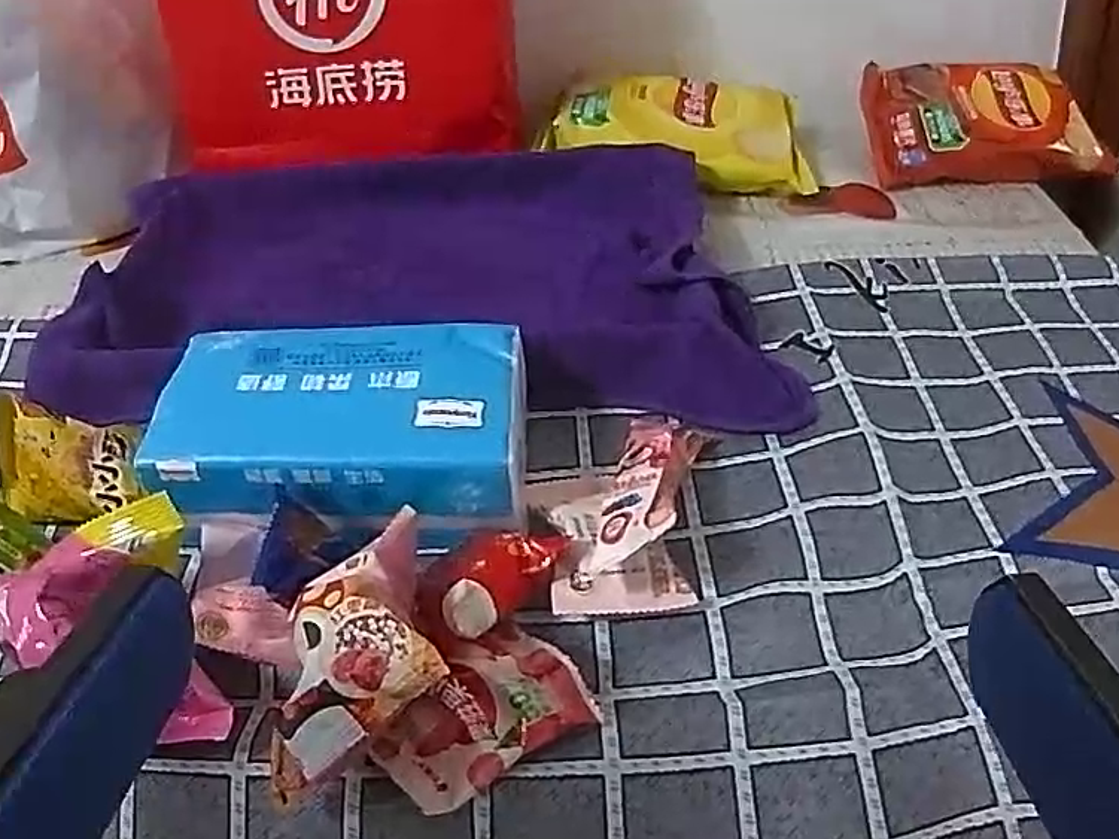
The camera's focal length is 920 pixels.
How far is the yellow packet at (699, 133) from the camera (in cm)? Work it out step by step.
Physical span: about 16.6 cm
Endpoints: (555, 112), (797, 148)
Apparent span = sqrt((797 - 555)^2 + (148 - 112)^2) = 245 px
Distance = focal length * physical span / apparent span = 920 * 16.6 / 245 = 62.3 cm
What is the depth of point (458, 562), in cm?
32.1
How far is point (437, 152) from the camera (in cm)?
59.3
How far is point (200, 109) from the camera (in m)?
0.58
